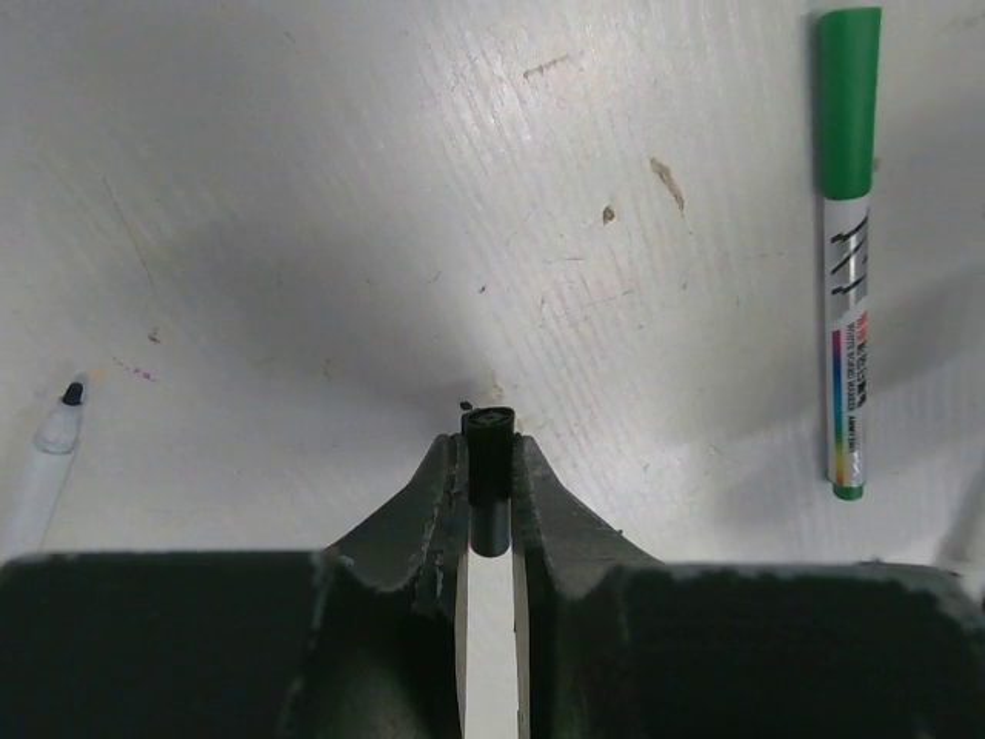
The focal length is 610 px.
Prompt: Which side edge of the image is the short black pen cap at 490,459 not nearer to than the green pen at 845,262, right or left?
Response: right

Prompt: If I put my fingers on the right side of the short black pen cap at 490,459, from the camera's view, are they between the short black pen cap at 490,459 and the green pen at 845,262?
Response: yes

Prompt: Ranking the objects by how close they appear to the image's bottom edge, closest first, does the short black pen cap at 490,459 rank above the green pen at 845,262?
Response: yes

